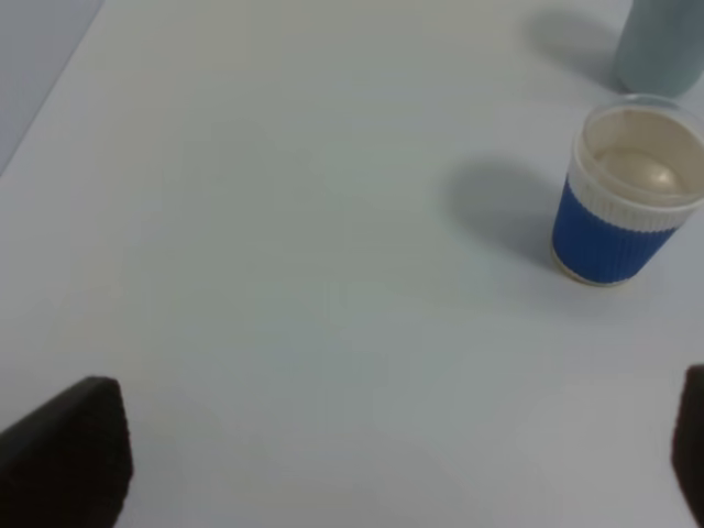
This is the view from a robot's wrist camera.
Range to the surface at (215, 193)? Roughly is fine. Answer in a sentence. It's 39 centimetres away.
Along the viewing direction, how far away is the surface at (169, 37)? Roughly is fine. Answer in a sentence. It's 48 centimetres away.
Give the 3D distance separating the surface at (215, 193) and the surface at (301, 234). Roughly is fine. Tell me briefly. About 6 centimetres apart.
